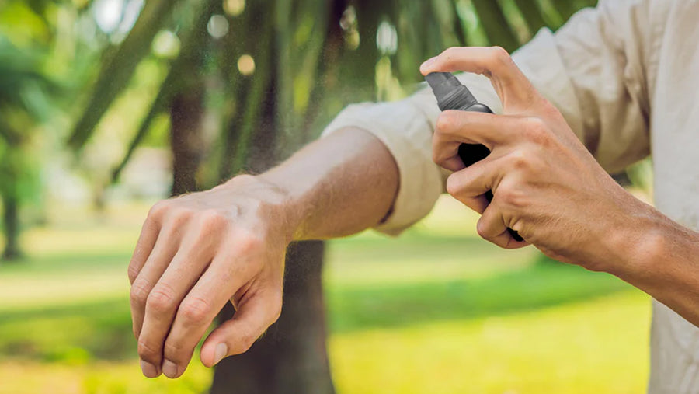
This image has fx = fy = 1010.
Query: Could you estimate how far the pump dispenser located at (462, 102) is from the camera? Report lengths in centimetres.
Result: Estimated at 71.3 centimetres.
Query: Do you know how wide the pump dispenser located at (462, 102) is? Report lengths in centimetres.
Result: About 3.2 centimetres across.
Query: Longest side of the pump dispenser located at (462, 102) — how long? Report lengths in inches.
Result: That's around 5.1 inches.
